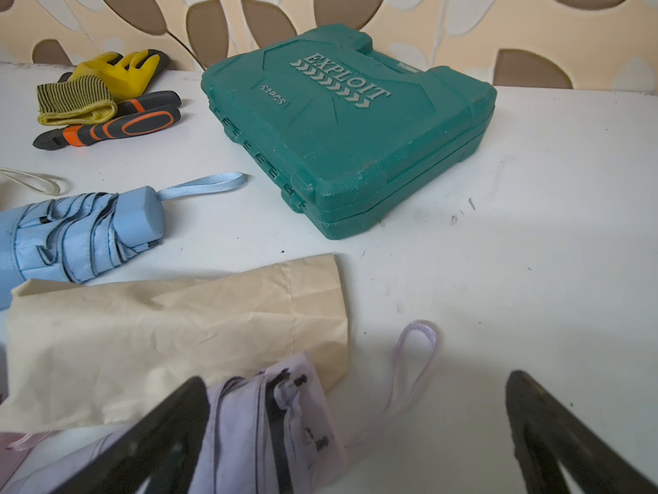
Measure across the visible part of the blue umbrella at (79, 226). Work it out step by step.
True size ≈ 6.6 cm
Edge pixels: (72, 196), (91, 278)
Apparent size = √((91 − 72)² + (278 − 196)²) = 84 px
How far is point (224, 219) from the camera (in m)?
0.253
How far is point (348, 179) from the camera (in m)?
0.193
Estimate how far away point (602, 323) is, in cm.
17.7
